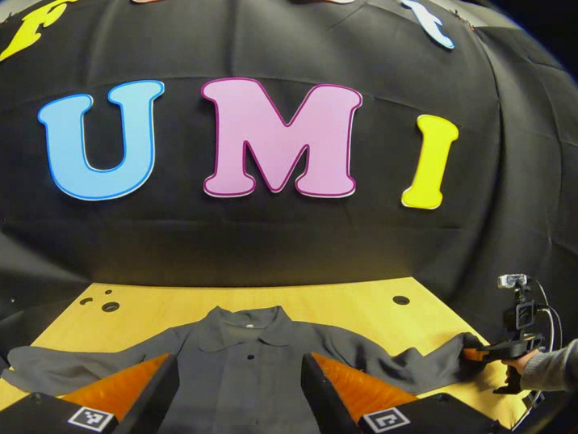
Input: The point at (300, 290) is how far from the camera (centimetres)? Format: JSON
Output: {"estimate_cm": 74.3}
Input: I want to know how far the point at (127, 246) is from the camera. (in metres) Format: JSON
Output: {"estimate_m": 0.594}
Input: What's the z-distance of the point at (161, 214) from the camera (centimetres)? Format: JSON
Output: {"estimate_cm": 56.7}
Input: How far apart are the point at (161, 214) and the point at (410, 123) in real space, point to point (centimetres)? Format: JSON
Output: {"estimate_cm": 67.0}
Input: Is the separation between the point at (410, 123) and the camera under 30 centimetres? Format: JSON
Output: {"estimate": false}
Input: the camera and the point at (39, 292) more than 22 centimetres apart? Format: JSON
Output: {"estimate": true}
